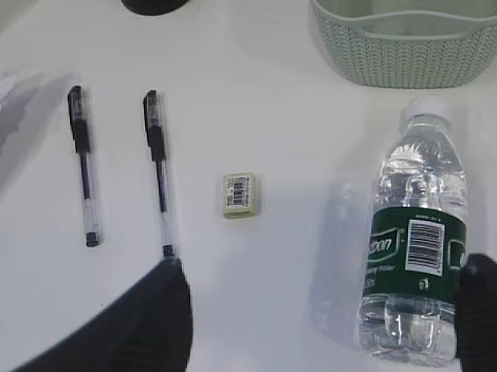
Q: How far must I push the gripper forward so the fingertips line up with the bottle at [418, 241]? Measure in mm.
A: 155 millimetres.
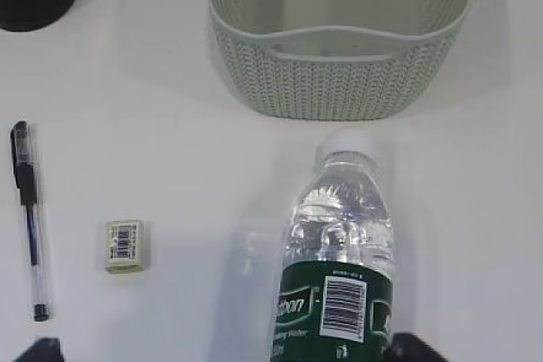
Q: How far must I push the gripper forward so the fingertips line up with the bottle at [331, 336]? Measure in mm.
A: 140 millimetres.
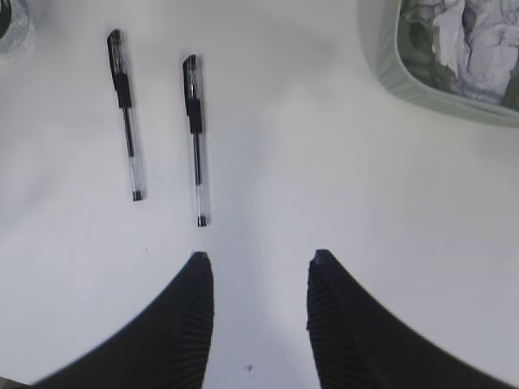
Q: How far must I push the gripper forward so the fingertips line up with the pen at [116, 44]? Measure in mm.
A: 266 millimetres.
